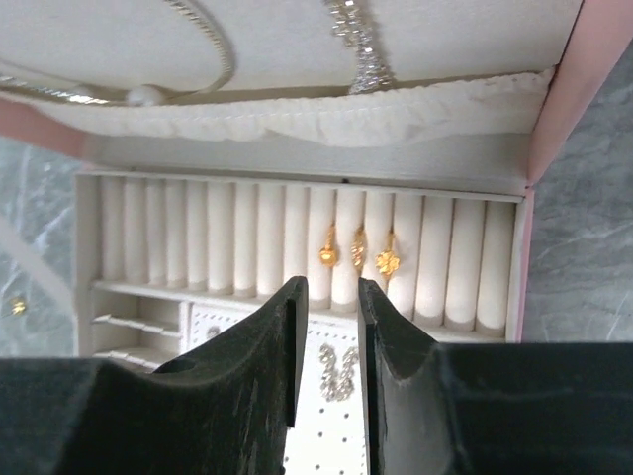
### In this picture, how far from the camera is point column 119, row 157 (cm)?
22.6 cm

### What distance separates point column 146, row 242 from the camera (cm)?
24.4 cm

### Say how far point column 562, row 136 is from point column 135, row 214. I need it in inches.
8.4 in

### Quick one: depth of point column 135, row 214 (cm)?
24.3 cm

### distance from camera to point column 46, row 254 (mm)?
368 mm

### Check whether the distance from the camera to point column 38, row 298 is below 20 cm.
No

